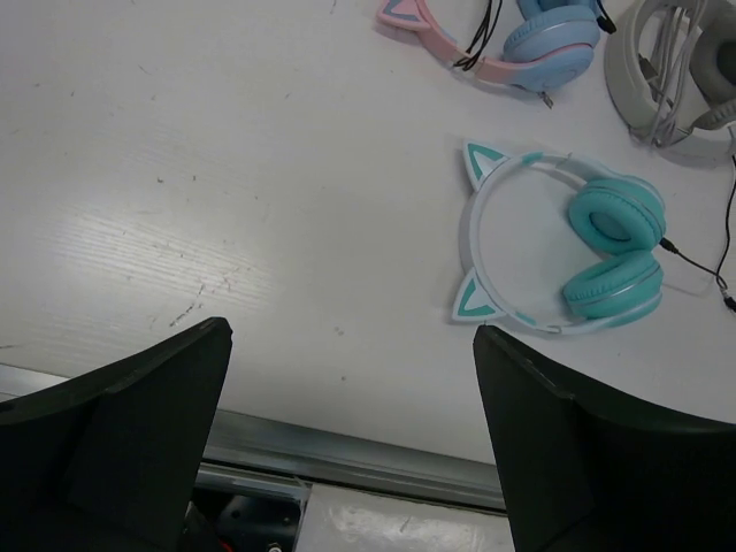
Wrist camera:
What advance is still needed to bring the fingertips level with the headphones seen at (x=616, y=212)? For the fingertips to be even with the headphones seen at (x=616, y=212), the arm must advance 0.236 m.
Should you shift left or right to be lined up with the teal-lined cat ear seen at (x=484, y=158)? To bring the tool in line with the teal-lined cat ear seen at (x=484, y=158), nudge it right.
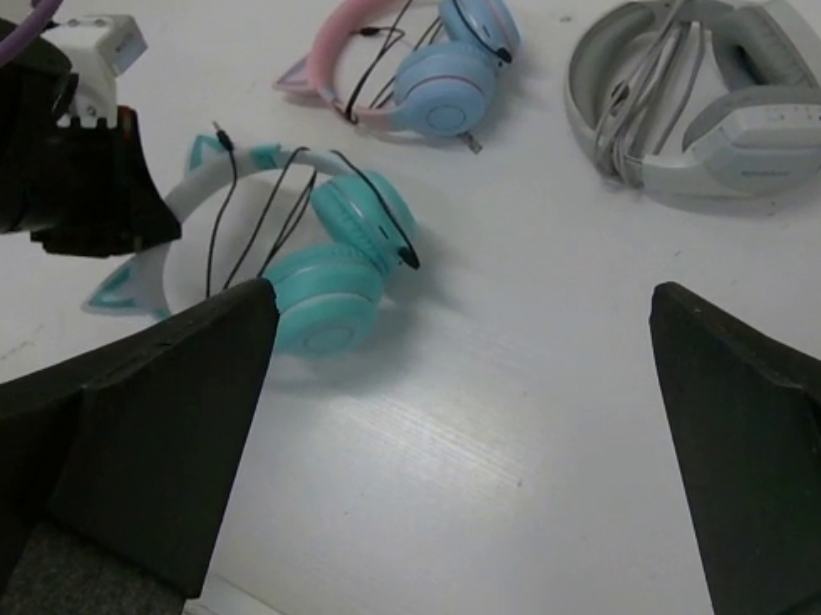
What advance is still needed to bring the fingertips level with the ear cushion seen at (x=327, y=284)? For the fingertips to be even with the ear cushion seen at (x=327, y=284), the arm must advance 0.171 m.
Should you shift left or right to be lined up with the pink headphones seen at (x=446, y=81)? To bring the tool in line with the pink headphones seen at (x=446, y=81), nudge it left.
